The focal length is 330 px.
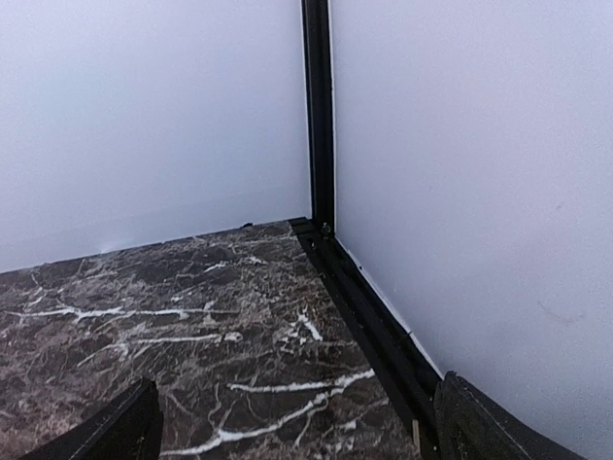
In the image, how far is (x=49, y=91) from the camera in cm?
34.2

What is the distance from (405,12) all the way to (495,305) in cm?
25.4

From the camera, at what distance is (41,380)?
22.3 cm

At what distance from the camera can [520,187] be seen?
176 millimetres

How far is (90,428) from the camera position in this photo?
2.43 inches

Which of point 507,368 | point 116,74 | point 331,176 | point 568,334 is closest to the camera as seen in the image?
point 568,334

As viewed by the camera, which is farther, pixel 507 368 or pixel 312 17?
pixel 312 17

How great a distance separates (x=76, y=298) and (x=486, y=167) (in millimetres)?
447

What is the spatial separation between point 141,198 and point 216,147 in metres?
0.136

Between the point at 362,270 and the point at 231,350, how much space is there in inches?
9.04

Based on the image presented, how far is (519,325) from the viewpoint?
0.187 meters

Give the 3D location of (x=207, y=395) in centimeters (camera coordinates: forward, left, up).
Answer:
(23.1, 7.7, -12.9)

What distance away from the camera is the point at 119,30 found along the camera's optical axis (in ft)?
1.126

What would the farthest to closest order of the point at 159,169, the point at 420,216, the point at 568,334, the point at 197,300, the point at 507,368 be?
the point at 159,169, the point at 197,300, the point at 420,216, the point at 507,368, the point at 568,334

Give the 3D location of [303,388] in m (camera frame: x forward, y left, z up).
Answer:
(0.238, 0.002, -0.122)

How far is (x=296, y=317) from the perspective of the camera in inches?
12.26

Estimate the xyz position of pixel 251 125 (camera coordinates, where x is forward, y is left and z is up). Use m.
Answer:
(0.459, 0.079, 0.150)

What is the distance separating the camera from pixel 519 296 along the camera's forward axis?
0.187 m

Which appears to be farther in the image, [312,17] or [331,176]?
[331,176]

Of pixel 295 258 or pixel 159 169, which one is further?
pixel 159 169

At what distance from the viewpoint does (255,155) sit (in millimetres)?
480

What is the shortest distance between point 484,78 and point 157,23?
40.0 cm

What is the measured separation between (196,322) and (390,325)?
0.650 feet
